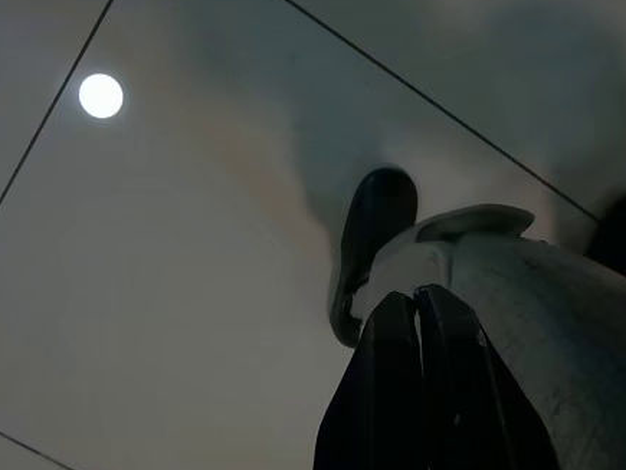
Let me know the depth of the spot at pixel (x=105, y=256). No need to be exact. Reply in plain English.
Around 64 centimeters.

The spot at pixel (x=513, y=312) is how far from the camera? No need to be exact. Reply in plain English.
It's 13 centimeters away.

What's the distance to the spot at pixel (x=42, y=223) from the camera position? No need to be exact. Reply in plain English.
Maybe 63 centimeters.

